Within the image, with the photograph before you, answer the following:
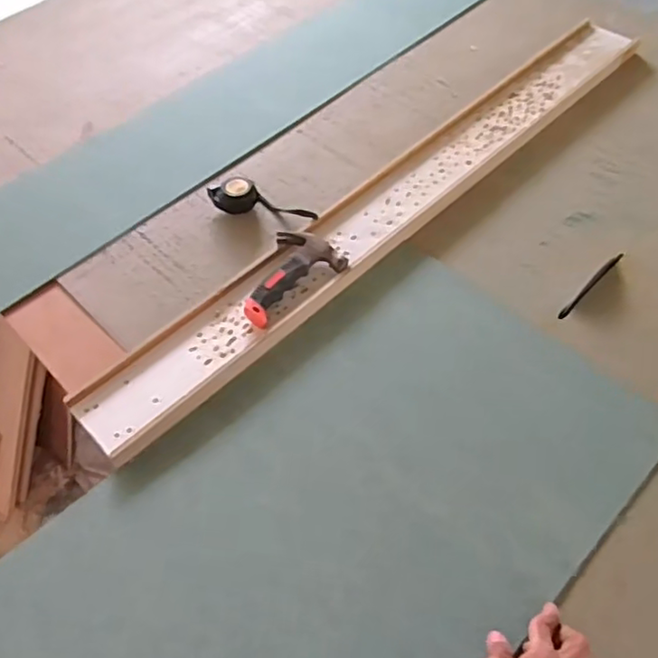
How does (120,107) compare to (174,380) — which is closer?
(174,380)

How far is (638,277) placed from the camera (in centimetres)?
86.5

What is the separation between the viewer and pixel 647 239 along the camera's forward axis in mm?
911

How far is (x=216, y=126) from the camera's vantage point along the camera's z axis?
1108mm

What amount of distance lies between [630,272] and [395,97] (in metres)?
0.519

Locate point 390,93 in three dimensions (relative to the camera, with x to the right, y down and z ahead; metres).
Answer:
(0.113, -0.431, 1.134)

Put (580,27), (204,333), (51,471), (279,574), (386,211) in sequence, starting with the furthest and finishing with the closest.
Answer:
(51,471) → (580,27) → (386,211) → (204,333) → (279,574)

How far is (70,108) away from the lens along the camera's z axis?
43.55 inches

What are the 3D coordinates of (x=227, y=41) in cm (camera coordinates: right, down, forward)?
(-20.6, -58.1, 123.8)

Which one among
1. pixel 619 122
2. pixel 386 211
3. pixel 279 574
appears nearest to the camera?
pixel 279 574

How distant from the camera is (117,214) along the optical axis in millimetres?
1038

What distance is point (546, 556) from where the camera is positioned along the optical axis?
657 mm

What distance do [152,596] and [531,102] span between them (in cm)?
95.6

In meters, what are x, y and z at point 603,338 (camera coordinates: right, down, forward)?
(0.353, 0.012, 0.813)

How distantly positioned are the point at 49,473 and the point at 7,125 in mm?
843

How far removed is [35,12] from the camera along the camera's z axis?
4.265 ft

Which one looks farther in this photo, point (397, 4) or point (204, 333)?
point (397, 4)

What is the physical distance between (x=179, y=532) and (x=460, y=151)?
717 mm

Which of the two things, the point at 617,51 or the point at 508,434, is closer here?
the point at 508,434

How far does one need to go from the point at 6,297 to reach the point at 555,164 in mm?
889

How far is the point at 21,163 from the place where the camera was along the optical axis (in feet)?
3.390

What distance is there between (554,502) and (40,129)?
1014 mm

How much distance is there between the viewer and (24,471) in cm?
145.0
